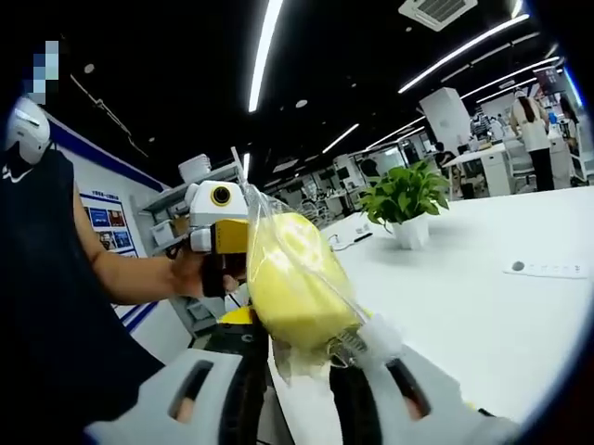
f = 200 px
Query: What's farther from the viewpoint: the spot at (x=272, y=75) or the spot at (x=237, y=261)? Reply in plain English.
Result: Probably the spot at (x=272, y=75).
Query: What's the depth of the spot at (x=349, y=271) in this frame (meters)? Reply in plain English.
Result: I'd say 0.8 m.
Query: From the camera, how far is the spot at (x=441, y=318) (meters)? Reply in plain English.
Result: I'd say 0.3 m.
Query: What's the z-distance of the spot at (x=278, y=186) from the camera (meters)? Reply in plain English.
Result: Around 6.0 m.
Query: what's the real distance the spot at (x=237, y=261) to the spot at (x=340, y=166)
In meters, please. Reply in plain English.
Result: 5.7 m or so.
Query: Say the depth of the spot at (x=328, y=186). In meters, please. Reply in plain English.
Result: 5.9 m.
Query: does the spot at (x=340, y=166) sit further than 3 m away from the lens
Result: Yes.
